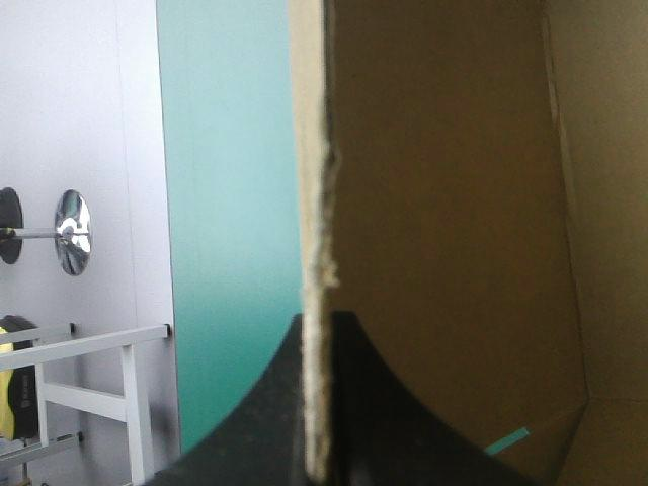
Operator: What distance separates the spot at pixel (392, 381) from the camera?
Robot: 0.09 m
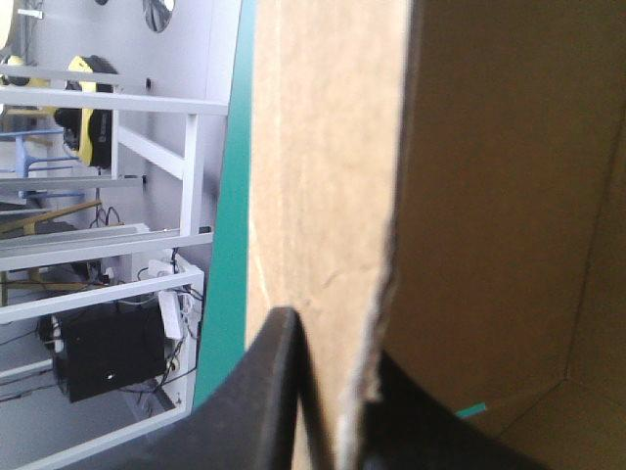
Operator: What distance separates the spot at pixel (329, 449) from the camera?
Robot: 0.08 m
